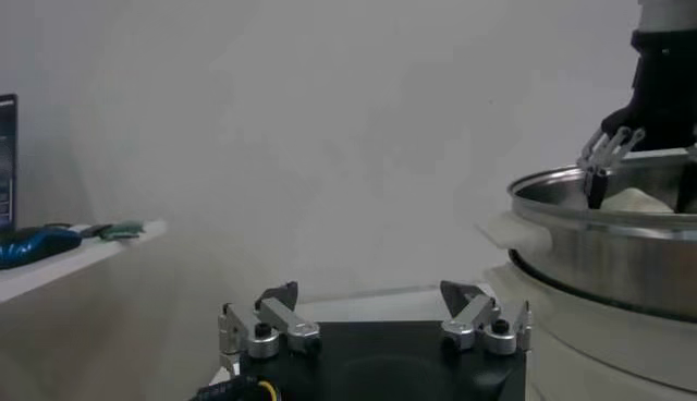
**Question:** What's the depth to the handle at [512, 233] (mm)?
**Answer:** 314

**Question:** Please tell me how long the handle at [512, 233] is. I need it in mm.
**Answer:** 65

